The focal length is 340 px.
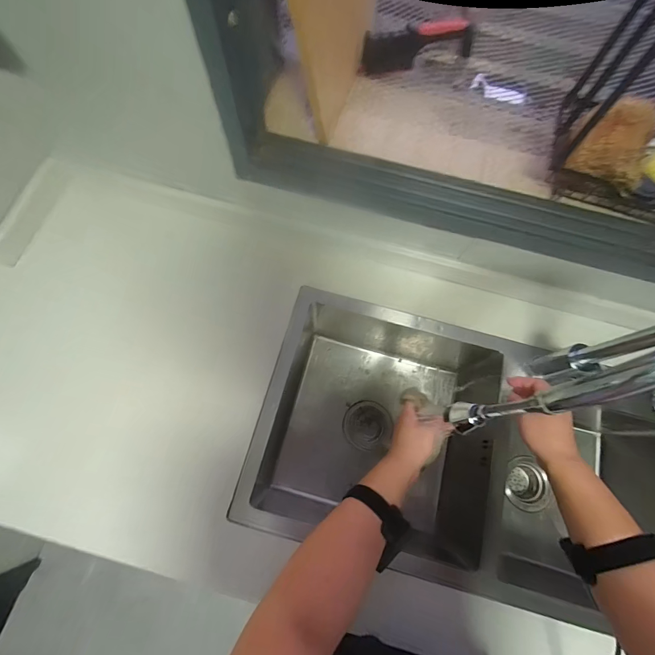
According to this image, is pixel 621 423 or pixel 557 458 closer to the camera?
pixel 557 458

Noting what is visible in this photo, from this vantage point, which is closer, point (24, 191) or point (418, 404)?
point (418, 404)

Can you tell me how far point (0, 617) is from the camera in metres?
1.056

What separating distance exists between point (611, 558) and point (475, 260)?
0.429 m

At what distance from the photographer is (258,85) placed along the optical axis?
0.561m

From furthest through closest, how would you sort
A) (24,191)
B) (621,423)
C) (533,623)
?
(621,423) → (24,191) → (533,623)

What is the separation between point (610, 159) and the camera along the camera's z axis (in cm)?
45.7

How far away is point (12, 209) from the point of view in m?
0.616

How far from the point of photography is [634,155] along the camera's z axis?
0.471 meters

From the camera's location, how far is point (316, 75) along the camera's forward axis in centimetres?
49.6

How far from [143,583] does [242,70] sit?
4.962 feet

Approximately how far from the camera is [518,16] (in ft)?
2.308

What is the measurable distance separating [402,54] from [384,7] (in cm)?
17.1

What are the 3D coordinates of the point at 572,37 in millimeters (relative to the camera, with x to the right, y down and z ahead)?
(493, -584, 695)

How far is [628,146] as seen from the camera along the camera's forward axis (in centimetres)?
47.2

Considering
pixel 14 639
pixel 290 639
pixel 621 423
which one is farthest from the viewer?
pixel 14 639

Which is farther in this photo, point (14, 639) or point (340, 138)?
point (14, 639)

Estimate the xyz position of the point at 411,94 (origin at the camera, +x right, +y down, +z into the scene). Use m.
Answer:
(0.153, -0.423, 0.627)

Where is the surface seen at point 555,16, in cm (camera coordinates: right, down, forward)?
(46.7, -63.6, 70.6)

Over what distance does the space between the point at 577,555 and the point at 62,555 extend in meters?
1.447

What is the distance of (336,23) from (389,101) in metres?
0.153

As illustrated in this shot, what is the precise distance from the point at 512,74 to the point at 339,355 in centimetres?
66.2

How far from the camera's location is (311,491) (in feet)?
2.442
